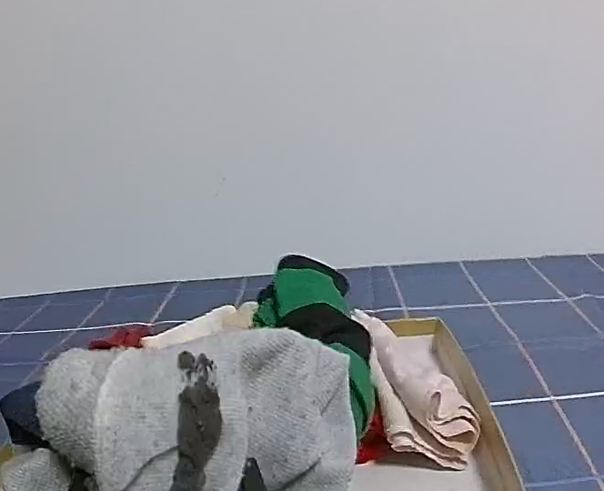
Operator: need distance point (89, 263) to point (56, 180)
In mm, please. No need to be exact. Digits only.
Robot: 122
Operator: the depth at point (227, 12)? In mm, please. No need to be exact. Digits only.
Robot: 628
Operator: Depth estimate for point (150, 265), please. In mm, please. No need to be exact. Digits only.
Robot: 715
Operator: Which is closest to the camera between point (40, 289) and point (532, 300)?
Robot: point (532, 300)
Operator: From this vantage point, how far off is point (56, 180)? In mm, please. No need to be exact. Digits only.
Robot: 692
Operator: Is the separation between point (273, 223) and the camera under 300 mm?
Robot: no
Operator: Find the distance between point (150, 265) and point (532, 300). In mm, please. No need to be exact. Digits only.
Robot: 470
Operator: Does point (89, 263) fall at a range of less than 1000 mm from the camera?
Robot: yes
